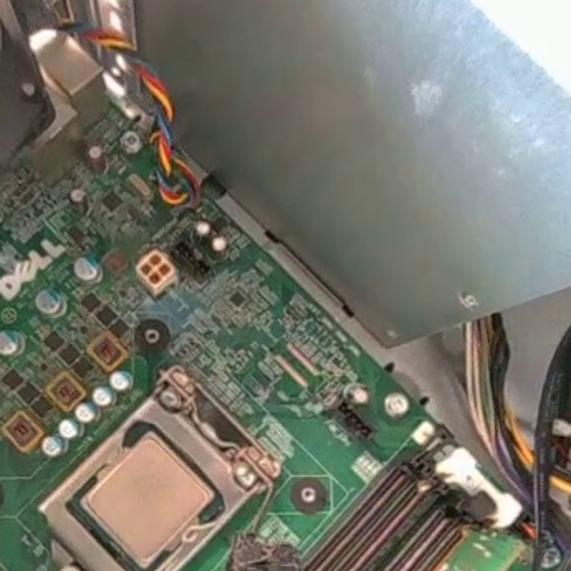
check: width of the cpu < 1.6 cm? nope
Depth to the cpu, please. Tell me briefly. I'd say 21.3 cm.
